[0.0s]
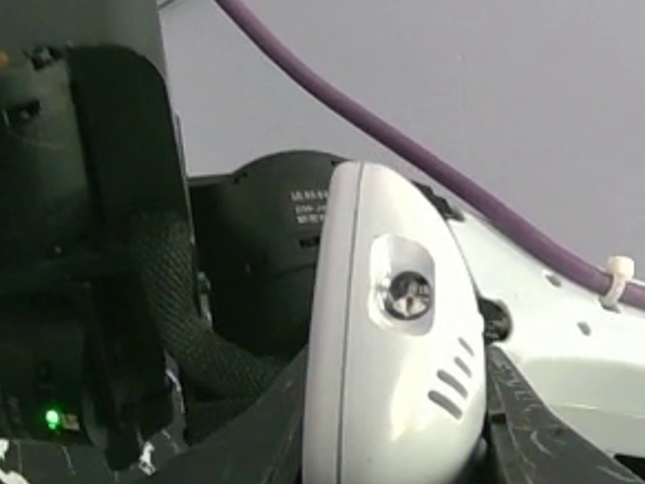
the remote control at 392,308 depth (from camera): 93mm
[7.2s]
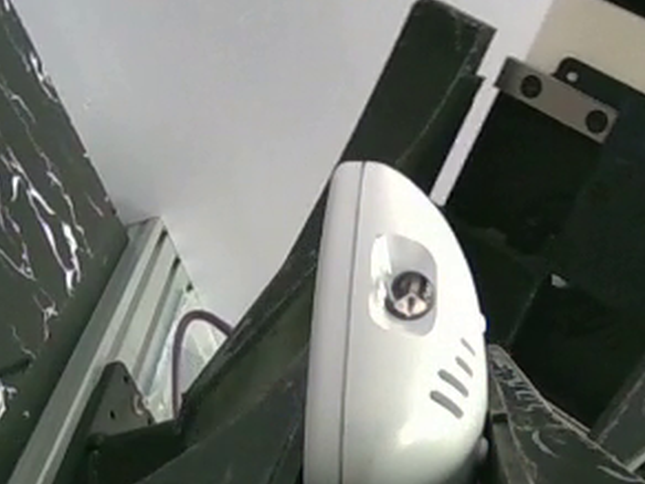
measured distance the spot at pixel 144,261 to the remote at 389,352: 670mm
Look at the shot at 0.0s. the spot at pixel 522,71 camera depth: 886mm
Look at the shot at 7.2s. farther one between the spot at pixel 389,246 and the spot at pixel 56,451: the spot at pixel 56,451
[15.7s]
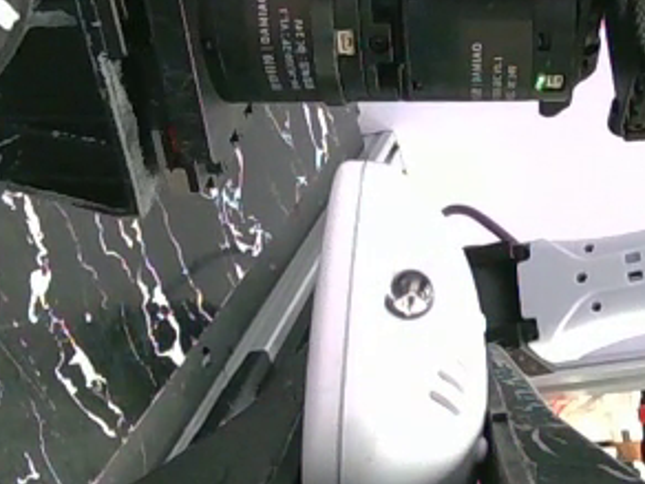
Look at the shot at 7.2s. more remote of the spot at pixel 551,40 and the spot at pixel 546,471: the spot at pixel 551,40
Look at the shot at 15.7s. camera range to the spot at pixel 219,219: 481mm
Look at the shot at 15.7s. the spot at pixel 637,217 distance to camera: 805mm
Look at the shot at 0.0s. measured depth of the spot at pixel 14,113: 164mm
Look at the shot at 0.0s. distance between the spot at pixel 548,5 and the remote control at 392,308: 864mm
